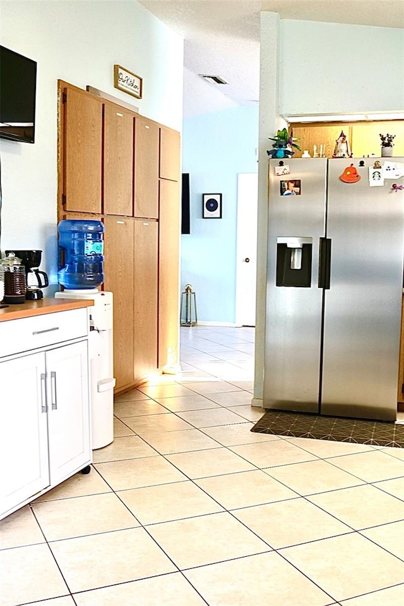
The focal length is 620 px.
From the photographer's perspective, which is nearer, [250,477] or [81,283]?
[250,477]

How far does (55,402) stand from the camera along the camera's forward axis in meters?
2.96

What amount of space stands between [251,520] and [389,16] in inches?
135

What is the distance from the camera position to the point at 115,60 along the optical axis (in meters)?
4.58

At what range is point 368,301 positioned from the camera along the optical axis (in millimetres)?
4344

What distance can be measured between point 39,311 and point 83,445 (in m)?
0.82

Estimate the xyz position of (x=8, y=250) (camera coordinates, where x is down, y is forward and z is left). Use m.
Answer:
(-0.28, 3.39, 1.05)

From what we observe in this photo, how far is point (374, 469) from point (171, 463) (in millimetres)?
1126

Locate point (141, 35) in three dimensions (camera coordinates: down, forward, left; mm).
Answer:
(-2114, 4922, 480)

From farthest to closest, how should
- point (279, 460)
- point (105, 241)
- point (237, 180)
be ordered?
point (237, 180) → point (105, 241) → point (279, 460)

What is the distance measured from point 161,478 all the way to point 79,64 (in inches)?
106

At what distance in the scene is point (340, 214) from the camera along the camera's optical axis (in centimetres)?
434

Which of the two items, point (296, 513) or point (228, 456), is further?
point (228, 456)

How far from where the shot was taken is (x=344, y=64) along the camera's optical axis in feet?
15.0

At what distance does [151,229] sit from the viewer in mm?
5215

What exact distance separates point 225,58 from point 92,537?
4802 millimetres

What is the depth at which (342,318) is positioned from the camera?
14.4ft

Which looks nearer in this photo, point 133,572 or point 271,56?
point 133,572

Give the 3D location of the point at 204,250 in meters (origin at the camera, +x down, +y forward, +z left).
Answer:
(-0.75, 8.93, -0.04)

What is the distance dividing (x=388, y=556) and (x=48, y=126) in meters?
2.96

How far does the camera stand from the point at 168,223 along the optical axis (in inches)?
220

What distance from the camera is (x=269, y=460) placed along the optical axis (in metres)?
3.56

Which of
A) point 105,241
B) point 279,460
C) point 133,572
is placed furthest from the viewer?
point 105,241
